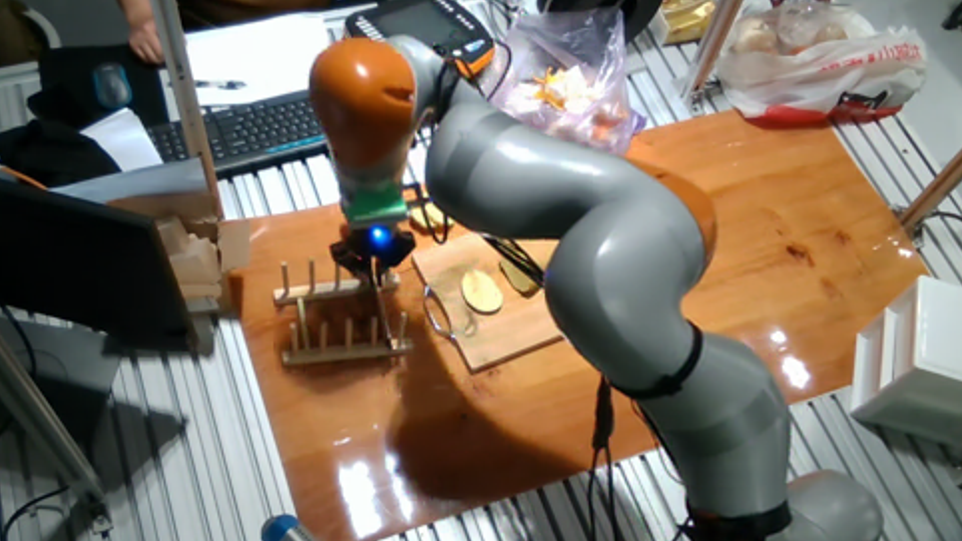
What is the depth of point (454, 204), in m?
1.000
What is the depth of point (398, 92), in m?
1.053
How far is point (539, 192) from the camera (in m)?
0.966
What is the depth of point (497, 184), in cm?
96.3
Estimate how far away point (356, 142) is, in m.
1.089
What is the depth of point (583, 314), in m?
0.882
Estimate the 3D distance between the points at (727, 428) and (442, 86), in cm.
52.9
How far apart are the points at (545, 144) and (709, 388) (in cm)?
30.9
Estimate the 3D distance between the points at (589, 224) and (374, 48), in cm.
34.1
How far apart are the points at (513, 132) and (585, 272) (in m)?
0.197
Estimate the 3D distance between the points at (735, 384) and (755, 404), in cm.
3.2
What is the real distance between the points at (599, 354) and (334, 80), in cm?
43.9
